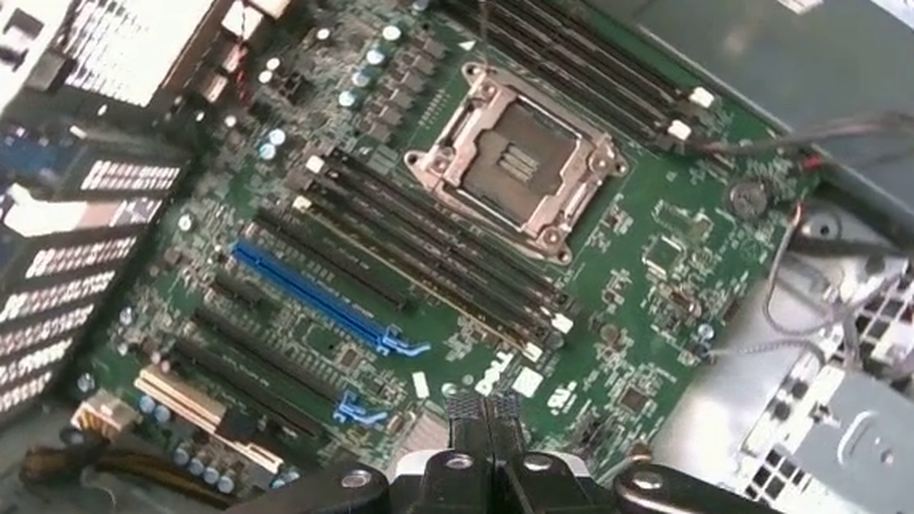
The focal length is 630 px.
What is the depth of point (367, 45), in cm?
33.4
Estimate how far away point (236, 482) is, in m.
0.34
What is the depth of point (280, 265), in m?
0.33
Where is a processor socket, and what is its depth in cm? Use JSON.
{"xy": [517, 162], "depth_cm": 33.6}
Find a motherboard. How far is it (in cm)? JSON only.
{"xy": [447, 197], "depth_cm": 33.6}
